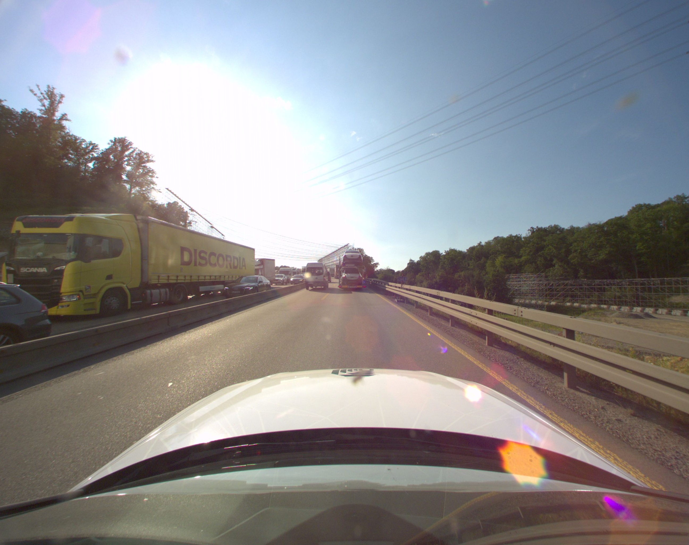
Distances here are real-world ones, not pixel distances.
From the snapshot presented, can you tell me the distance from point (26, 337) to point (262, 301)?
988 centimetres

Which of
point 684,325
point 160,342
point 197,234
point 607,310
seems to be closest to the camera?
point 160,342

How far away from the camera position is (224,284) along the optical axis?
60.6 ft

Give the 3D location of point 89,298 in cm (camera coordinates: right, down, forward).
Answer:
(-889, 91, 882)

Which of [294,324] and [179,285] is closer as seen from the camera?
[294,324]

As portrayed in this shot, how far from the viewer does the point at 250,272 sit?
23.6m

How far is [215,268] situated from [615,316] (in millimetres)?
80953

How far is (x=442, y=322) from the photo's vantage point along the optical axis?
26.3 ft

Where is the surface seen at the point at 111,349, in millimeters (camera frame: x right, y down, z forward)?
(-4883, 1594, 5290)

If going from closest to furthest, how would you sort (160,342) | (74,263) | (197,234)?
(160,342) < (74,263) < (197,234)

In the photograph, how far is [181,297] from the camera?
13652 mm

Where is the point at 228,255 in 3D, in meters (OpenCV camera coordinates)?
(-9.01, -1.11, 19.29)

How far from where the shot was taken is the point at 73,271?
8.32 meters

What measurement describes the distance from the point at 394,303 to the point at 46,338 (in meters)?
11.4

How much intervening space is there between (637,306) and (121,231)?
119644 millimetres

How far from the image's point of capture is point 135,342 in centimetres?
589

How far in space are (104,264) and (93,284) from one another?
77cm

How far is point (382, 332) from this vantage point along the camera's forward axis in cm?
664

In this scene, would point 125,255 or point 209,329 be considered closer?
point 209,329

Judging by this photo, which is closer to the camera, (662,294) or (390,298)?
(390,298)

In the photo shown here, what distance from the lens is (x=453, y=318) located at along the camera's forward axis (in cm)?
757

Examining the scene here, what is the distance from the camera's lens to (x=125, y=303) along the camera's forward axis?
1024cm

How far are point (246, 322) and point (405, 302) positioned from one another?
8262 mm
